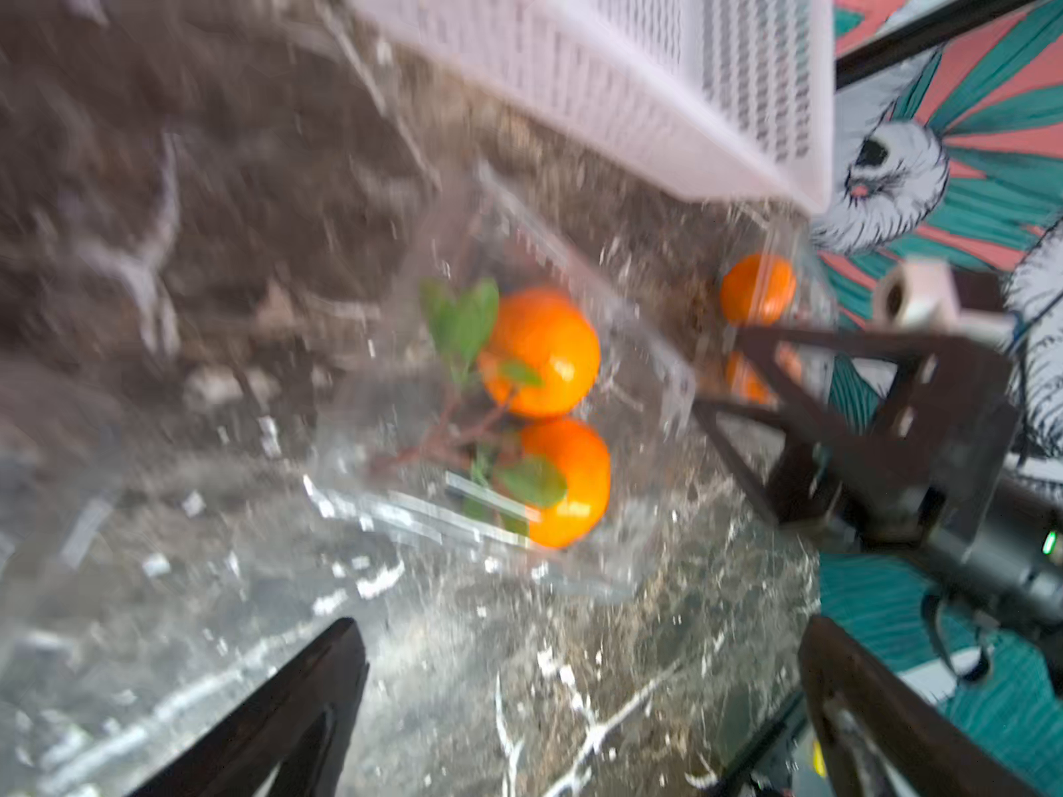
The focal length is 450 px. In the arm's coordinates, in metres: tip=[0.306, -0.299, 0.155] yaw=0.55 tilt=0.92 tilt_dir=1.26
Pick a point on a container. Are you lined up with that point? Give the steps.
Container: at (418, 436)
Spot straight below the gripper: (353, 530)
Gap right in the picture: about 0.027 m
Gap up in the picture: about 0.039 m
Picture right, in the arm's axes = (cos(yaw), sin(yaw)) = (cos(0.55), sin(0.55)) = (0.853, 0.523)
Picture up, in the arm's axes = (-sin(yaw), cos(yaw)) = (-0.523, 0.853)
Move = gap right * picture right + gap up * picture up = 0.027 * (0.853, 0.523) + 0.039 * (-0.523, 0.853) = (0.003, 0.047) m
Target = tip + move = (0.306, -0.299) + (0.003, 0.047) = (0.309, -0.252) m
Length of the move = sqrt(0.003^2 + 0.047^2) = 0.047 m
Lined up (within 0.02 m)? 0.047 >= 0.02, so no
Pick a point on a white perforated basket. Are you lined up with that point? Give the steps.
White perforated basket: at (723, 139)
Spot straight below the gripper: (353, 530)
Gap right in the picture: about 0.149 m
Gap up in the picture: about 0.186 m
Picture right, in the arm's axes = (cos(yaw), sin(yaw)) = (cos(0.55), sin(0.55)) = (0.853, 0.523)
Picture up, in the arm's axes = (-sin(yaw), cos(yaw)) = (-0.523, 0.853)
Move = gap right * picture right + gap up * picture up = 0.149 * (0.853, 0.523) + 0.186 * (-0.523, 0.853) = (0.030, 0.237) m
Target = tip + move = (0.306, -0.299) + (0.030, 0.237) = (0.336, -0.062) m
Length of the move = sqrt(0.030^2 + 0.237^2) = 0.239 m
Lined up (within 0.02 m)? 0.239 >= 0.02, so no
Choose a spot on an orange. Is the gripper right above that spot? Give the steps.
Orange: at (741, 280)
Spot straight below the gripper: (353, 530)
Gap right in the picture: about 0.297 m
Gap up in the picture: about 0.158 m
Picture right, in the arm's axes = (cos(yaw), sin(yaw)) = (cos(0.55), sin(0.55)) = (0.853, 0.523)
Picture up, in the arm's axes = (-sin(yaw), cos(yaw)) = (-0.523, 0.853)
Move = gap right * picture right + gap up * picture up = 0.297 * (0.853, 0.523) + 0.158 * (-0.523, 0.853) = (0.171, 0.290) m
Target = tip + move = (0.306, -0.299) + (0.171, 0.290) = (0.477, -0.009) m
Length of the move = sqrt(0.171^2 + 0.290^2) = 0.337 m
Lined up (within 0.02 m)? 0.337 >= 0.02, so no
